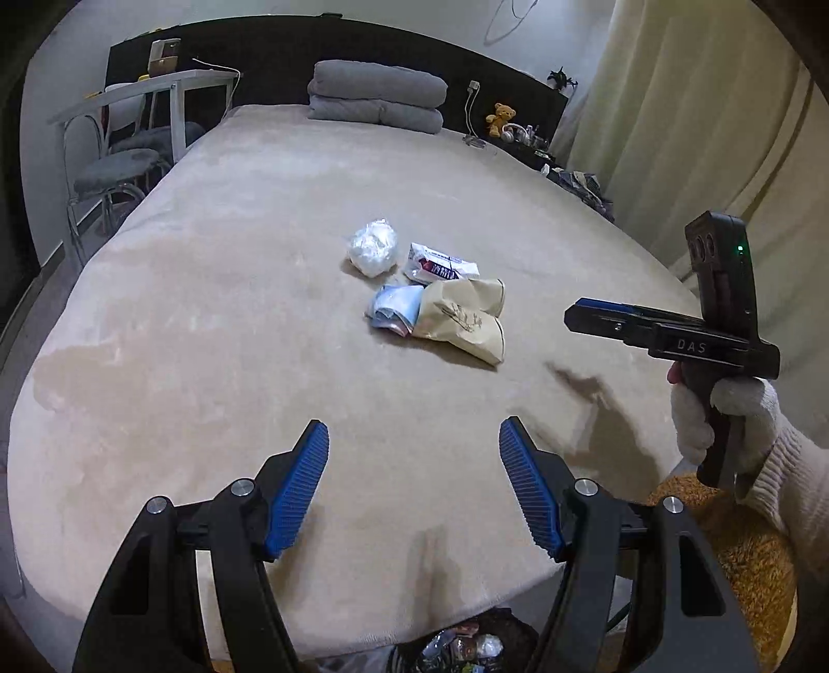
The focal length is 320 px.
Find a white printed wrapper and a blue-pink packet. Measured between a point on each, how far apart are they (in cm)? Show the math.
White printed wrapper: at (438, 264), depth ~ 30.5 cm
Blue-pink packet: at (393, 308), depth ~ 25.1 cm
Offset in the image plane ~ 6.3 cm
Depth offset = 30.5 - 25.1 = 5.4 cm
Total distance = sqrt(offset in the image plane**2 + depth offset**2) = sqrt(6.3**2 + 5.4**2) = 8.3 cm
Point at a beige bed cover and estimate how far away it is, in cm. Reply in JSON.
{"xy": [207, 310], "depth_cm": 22.6}
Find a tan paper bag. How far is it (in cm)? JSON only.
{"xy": [463, 316], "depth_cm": 26.4}
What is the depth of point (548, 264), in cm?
46.7
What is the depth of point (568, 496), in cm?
7.2
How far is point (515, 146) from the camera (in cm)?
169.2
